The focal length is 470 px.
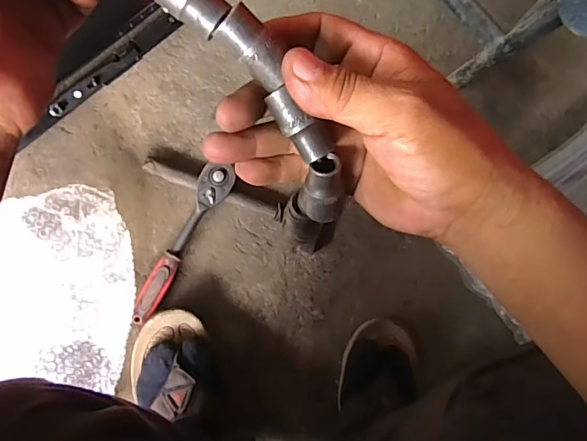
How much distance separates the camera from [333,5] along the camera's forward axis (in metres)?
0.687

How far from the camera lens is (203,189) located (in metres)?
0.621

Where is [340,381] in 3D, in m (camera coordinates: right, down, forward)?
(0.066, 0.227, 0.661)

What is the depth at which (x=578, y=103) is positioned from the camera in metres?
0.732

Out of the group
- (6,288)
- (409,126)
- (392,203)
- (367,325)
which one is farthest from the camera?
(367,325)

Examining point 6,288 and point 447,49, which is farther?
point 447,49

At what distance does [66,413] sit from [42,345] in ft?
1.172

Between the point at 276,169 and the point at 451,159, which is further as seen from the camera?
the point at 276,169

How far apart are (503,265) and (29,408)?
10.37 inches

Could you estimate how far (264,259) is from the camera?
0.665 m

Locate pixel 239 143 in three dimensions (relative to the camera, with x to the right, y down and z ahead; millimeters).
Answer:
(-27, -38, 234)

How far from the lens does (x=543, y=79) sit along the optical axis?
29.06 inches

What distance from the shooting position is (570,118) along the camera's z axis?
724 millimetres

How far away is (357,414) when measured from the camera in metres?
0.612

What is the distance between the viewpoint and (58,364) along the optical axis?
58.6cm

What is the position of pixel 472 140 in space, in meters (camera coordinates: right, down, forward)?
(0.079, -0.035, 0.207)

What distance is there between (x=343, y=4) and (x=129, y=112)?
0.345 metres

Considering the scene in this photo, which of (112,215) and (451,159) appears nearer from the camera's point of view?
(451,159)

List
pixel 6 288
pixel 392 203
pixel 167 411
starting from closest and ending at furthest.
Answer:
pixel 392 203 < pixel 6 288 < pixel 167 411

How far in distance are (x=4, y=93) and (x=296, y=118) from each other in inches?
4.99

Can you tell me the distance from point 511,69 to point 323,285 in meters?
0.445

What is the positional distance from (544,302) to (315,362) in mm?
483

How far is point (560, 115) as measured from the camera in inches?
28.63
